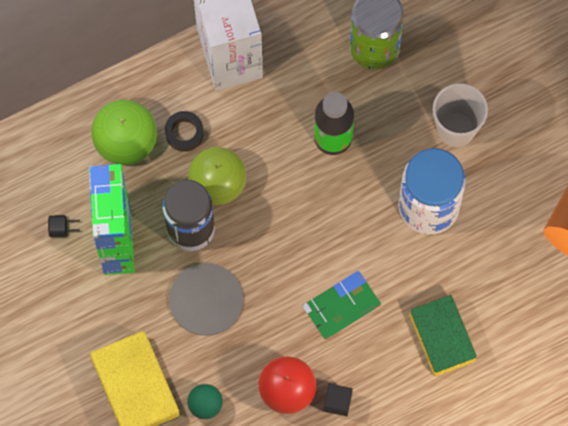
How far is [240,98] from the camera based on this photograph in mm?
3101

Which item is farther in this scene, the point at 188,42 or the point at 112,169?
the point at 188,42

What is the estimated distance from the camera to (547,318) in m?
3.015

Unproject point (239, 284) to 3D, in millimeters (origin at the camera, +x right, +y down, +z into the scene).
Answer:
(-57, 91, 3024)

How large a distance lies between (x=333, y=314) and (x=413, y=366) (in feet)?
0.396

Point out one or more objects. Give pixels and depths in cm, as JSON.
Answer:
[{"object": "sponge", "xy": [134, 382], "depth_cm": 296.1}]

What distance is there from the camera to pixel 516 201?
10.039ft

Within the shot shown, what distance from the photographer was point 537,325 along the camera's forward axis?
9.882 ft

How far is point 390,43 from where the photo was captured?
3.029 m

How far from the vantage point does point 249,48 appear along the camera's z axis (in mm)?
2993

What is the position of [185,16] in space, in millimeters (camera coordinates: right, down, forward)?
(-155, -308, 3737)

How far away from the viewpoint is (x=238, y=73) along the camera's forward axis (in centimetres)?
306.6

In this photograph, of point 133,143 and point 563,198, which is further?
point 133,143

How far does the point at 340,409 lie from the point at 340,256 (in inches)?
8.21

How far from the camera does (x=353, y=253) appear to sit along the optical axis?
3.040 meters

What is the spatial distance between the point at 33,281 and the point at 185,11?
0.813 meters

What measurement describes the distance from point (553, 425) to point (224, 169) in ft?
1.712

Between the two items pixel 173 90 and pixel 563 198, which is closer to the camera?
pixel 563 198
